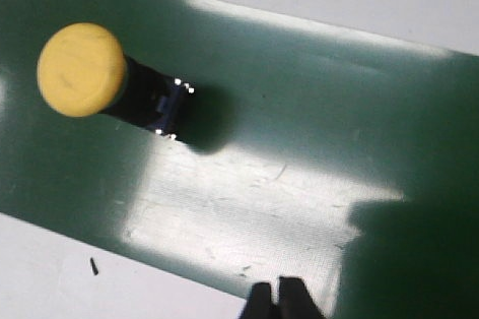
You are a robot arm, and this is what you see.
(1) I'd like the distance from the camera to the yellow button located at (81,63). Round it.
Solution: Approx. 20 cm
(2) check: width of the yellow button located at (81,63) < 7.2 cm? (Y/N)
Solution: Y
